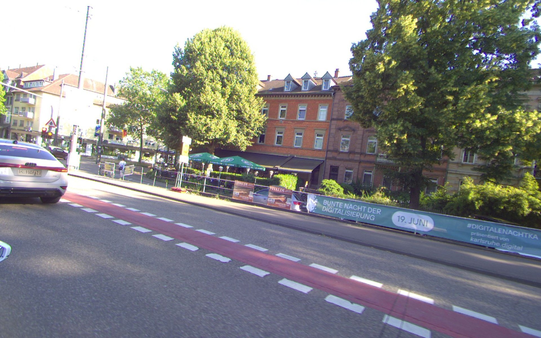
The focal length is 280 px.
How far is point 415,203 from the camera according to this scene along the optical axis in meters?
17.1

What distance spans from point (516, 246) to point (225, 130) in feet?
88.7

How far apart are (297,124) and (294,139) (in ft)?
6.45

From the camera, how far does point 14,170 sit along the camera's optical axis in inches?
230

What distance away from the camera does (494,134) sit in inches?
433

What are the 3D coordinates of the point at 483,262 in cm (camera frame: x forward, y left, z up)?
(714, -544, -212)

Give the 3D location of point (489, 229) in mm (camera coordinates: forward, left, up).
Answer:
(8601, -6732, -1563)

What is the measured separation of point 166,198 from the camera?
1224cm

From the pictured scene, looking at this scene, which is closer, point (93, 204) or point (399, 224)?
point (93, 204)

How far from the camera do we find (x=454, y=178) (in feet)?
88.9

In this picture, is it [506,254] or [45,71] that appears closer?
[506,254]

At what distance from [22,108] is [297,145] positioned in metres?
62.1

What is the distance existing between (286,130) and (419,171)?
2140 cm

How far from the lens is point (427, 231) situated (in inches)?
369

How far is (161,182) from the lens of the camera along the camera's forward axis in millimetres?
27446

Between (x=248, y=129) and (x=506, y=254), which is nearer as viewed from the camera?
(x=506, y=254)

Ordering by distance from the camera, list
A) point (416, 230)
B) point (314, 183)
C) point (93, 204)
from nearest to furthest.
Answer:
point (93, 204) < point (416, 230) < point (314, 183)

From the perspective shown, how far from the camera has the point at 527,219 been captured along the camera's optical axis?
19.0m

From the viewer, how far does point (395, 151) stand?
42.1 feet

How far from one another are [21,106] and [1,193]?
73577 mm

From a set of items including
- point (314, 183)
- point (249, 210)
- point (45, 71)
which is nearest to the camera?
point (249, 210)

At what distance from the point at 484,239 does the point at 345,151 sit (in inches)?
966

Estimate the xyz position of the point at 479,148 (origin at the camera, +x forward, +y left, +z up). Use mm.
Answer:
(13363, -9993, 1314)
